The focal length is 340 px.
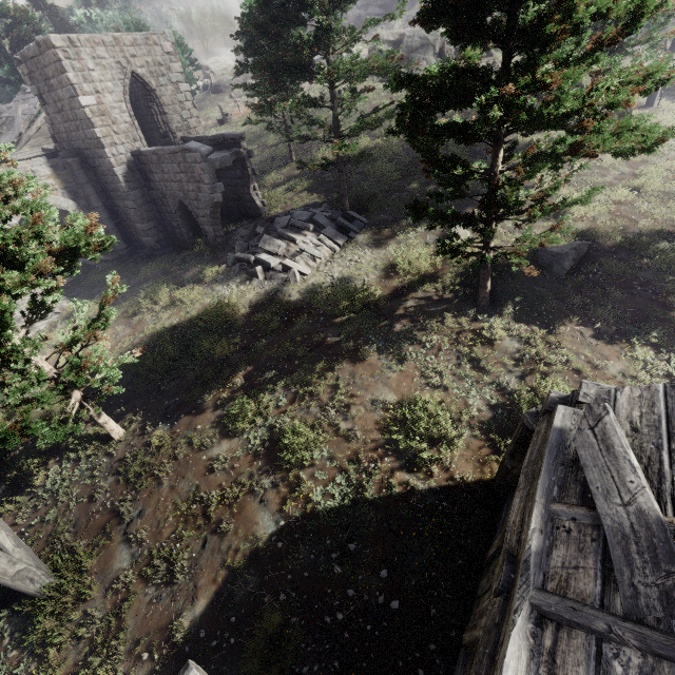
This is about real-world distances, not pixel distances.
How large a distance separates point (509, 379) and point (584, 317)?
135 inches

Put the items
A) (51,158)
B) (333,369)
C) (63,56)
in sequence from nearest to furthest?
(333,369), (63,56), (51,158)

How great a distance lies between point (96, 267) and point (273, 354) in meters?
15.7

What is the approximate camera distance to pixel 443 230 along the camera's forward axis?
14.3m

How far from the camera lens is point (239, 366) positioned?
436 inches

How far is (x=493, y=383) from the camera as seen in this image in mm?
8898

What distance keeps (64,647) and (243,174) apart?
19.0 m

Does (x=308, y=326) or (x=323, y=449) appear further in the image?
(x=308, y=326)

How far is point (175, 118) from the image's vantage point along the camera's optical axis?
18.8m

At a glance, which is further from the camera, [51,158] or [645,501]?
[51,158]

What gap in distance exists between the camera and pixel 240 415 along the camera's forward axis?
9203 millimetres

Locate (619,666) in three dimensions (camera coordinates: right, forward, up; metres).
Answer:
(1.96, 2.34, -2.28)

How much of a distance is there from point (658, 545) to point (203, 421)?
9.75 metres

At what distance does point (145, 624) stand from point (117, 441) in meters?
5.22

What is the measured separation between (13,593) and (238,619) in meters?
6.26

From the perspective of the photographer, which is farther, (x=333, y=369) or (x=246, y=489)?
(x=333, y=369)

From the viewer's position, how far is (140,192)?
18.3 m

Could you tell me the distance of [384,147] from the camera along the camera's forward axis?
21688 millimetres

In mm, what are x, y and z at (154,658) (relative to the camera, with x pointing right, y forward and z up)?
(-3365, 6207, -5906)

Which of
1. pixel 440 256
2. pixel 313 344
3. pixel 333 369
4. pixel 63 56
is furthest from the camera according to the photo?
pixel 63 56

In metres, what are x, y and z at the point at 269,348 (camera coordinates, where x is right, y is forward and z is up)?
(-2.30, 11.43, -0.38)

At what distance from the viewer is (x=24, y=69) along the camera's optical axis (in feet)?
53.4

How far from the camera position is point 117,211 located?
64.0 feet
